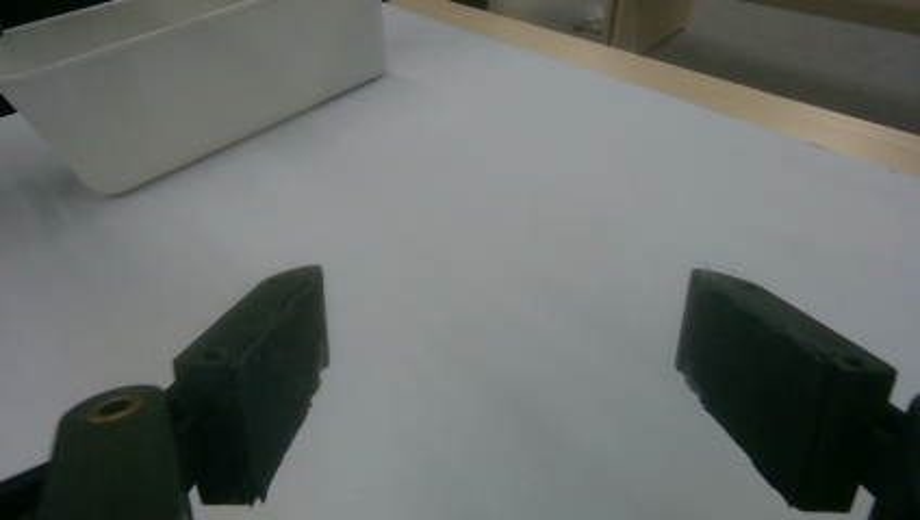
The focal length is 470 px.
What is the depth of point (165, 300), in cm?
26.9
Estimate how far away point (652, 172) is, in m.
0.316
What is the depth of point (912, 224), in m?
0.263
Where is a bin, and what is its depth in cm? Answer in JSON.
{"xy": [205, 74], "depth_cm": 33.0}
